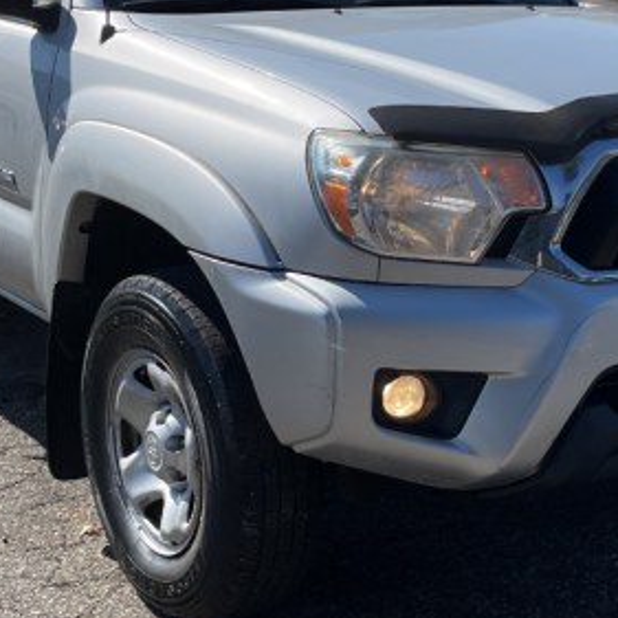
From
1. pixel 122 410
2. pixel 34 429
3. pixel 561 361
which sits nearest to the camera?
pixel 561 361

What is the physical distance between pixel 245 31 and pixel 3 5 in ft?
2.21

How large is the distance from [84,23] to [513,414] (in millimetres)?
1641

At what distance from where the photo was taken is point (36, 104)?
4.01 meters

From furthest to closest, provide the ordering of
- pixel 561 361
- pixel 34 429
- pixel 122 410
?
pixel 34 429
pixel 122 410
pixel 561 361

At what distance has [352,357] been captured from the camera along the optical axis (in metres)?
3.01

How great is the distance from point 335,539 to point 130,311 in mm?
1051

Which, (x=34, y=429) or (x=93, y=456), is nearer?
(x=93, y=456)

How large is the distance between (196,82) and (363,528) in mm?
1471

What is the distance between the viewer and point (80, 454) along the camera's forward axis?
4071 millimetres

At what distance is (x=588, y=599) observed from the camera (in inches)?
152

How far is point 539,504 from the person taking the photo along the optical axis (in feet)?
14.2

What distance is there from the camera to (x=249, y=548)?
3.34 metres

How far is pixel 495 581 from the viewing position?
3956mm

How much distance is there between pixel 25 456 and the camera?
4764 mm

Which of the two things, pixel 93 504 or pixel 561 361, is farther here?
pixel 93 504

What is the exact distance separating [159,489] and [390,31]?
1288mm

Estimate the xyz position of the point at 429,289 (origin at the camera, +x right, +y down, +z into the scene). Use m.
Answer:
(0.24, -0.04, 3.04)

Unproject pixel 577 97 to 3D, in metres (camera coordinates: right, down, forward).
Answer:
(0.57, -0.45, 3.18)

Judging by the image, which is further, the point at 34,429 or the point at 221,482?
the point at 34,429

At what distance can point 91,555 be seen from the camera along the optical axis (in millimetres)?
4085

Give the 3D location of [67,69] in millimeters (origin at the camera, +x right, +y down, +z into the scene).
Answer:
(-628, -623, 3892)

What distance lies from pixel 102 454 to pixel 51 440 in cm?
26
